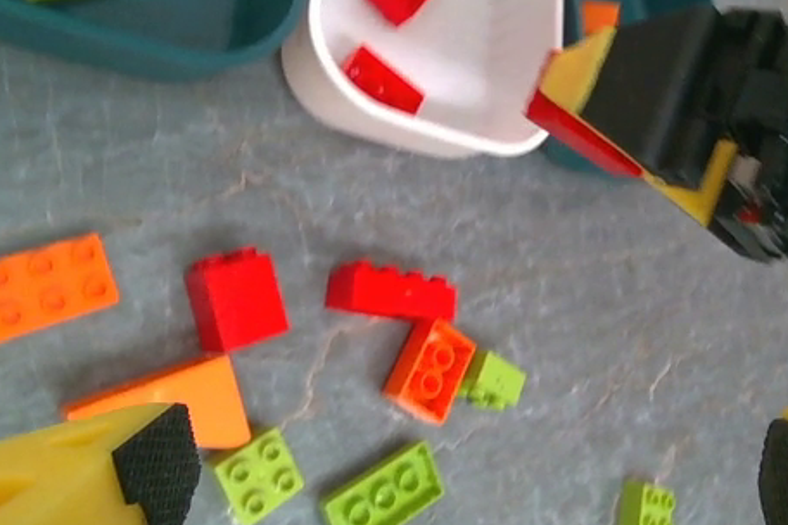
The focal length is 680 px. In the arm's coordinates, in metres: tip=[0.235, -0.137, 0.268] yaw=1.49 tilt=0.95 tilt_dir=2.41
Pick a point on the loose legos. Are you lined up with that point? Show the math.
Loose legos: pixel (389, 289)
Where the gripper would land, going straight down: (96, 390)
Error right in the image ≈ 0.126 m
Error up in the image ≈ 0.047 m
Image right, in the arm's axes = (cos(yaw), sin(yaw)) = (cos(1.49), sin(1.49)) = (0.081, 0.997)
Image up, in the arm's axes = (-sin(yaw), cos(yaw)) = (-0.997, 0.081)
Move = error right × image right + error up × image up = 0.126 × (0.081, 0.997) + 0.047 × (-0.997, 0.081) = (-0.037, 0.129) m
Goal = tip + move = (0.235, -0.137) + (-0.037, 0.129) = (0.198, -0.008) m
Length of the move = √((-0.037)² + 0.129²) = 0.134 m
Lined up (within 0.02 m)? 0.134 ≥ 0.02, so no
